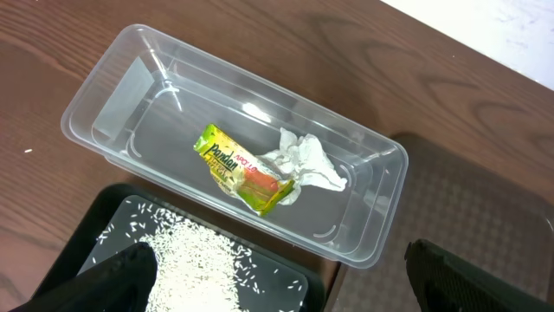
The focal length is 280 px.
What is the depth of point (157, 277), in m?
0.322
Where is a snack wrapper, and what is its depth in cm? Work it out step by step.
Pixel: (247, 178)
Opposite edges: (225, 192), (251, 155)
Apparent size = √((251 - 225)² + (192 - 155)²) = 45 px
Actual size ≈ 5.6 cm
Distance = focal length × actual size / apparent size = 280 × 5.6 / 45 = 34.8 cm
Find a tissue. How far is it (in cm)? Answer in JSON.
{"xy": [299, 159], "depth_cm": 33.9}
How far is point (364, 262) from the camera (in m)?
0.258
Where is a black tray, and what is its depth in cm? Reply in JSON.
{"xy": [74, 260], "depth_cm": 30.1}
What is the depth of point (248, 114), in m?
0.383
